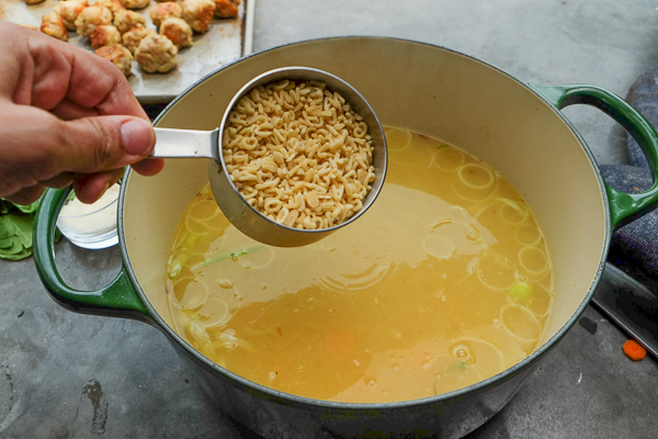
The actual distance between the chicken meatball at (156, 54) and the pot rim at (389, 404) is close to 0.416 m.
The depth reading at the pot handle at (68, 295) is 0.385 m.
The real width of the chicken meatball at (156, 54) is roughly 0.034 m.
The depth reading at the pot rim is 0.355 m.
